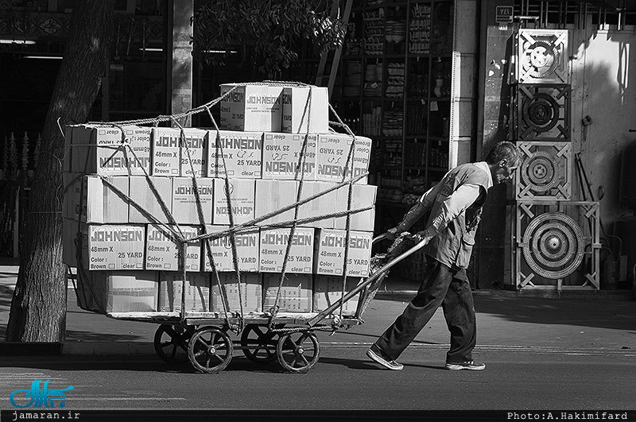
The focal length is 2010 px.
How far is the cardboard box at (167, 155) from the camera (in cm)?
1615.1
